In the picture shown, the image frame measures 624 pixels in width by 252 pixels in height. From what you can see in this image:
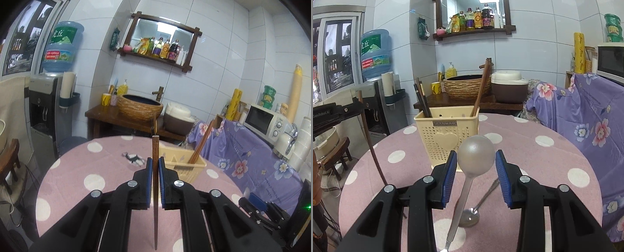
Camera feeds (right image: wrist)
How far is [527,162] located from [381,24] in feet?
4.855

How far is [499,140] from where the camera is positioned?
0.450m

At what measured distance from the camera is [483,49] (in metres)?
1.080

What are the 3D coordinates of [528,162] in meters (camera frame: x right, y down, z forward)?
(0.165, 0.102, 0.339)

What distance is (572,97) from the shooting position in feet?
2.219

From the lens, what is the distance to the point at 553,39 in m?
0.847

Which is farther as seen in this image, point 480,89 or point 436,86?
point 436,86

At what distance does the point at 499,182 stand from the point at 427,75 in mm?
1101

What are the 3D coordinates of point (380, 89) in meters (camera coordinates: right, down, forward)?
(-0.637, -0.249, 0.792)

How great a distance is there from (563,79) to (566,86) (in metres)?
0.074

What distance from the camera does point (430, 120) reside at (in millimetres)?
276

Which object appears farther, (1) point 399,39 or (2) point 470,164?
(1) point 399,39

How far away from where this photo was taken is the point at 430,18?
37.92 inches

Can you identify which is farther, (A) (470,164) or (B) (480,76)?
(B) (480,76)

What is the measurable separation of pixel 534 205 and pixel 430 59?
1338mm

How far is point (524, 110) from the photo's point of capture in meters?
0.776

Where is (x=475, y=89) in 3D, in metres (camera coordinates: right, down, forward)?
(0.042, -0.241, 0.865)

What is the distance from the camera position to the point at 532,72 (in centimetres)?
105.9

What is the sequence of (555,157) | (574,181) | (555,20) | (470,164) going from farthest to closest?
1. (555,20)
2. (555,157)
3. (574,181)
4. (470,164)

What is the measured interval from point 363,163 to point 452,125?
0.389 m

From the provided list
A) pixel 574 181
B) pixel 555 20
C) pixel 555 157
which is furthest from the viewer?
pixel 555 20

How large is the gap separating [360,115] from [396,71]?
0.512 metres

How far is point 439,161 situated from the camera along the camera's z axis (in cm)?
33.7
